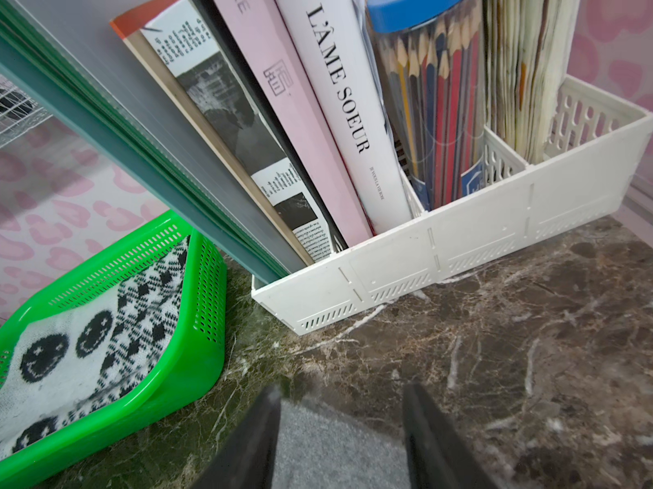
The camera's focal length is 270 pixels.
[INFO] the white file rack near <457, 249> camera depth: 0.240 m.
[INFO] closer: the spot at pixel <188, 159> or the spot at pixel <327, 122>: The spot at pixel <188, 159>.
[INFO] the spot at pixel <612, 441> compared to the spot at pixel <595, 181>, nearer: The spot at pixel <612, 441>.
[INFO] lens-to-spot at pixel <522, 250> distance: 0.254 m.
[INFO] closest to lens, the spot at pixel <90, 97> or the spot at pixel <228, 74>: The spot at pixel <90, 97>.
